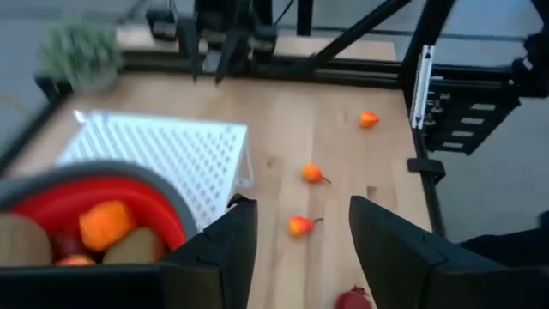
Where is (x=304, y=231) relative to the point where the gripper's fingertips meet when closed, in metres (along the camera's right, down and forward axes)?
(0.031, 0.089, 0.294)

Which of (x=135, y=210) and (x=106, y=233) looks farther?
(x=135, y=210)

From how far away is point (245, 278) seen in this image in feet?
0.275

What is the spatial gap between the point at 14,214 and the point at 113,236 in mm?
81

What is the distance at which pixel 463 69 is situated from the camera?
60.1cm

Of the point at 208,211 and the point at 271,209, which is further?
the point at 271,209

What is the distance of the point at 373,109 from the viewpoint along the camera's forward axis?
56.6 centimetres

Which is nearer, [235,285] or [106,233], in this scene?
[235,285]

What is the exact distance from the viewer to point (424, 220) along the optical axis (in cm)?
42.4

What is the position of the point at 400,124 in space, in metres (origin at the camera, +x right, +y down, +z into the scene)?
(0.241, -0.063, 0.541)

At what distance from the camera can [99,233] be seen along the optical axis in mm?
215

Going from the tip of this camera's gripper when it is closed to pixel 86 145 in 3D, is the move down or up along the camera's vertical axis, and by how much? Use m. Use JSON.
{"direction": "up", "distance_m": 0.034}

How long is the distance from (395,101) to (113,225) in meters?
0.549

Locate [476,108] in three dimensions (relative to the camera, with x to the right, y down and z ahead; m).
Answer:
(0.438, -0.106, 0.603)

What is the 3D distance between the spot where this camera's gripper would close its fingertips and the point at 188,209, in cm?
12.0

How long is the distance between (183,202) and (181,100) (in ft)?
1.440

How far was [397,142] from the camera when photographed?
516 millimetres

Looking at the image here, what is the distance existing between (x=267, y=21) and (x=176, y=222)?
1.135ft

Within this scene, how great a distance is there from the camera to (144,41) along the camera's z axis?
0.707 meters

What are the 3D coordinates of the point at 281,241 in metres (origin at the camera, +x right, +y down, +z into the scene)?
(0.008, 0.125, 0.410)

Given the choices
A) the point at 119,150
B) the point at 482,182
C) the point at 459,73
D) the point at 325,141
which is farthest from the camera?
the point at 482,182

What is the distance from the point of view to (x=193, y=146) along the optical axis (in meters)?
0.350

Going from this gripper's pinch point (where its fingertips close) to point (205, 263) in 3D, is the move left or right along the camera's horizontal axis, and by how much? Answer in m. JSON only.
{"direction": "left", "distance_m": 0.025}

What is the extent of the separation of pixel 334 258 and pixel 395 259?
345 millimetres

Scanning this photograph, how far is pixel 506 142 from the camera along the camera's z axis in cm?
161.3

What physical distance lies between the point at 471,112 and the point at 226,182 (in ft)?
1.922

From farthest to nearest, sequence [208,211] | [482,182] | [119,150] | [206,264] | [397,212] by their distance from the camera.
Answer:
[482,182], [397,212], [119,150], [208,211], [206,264]
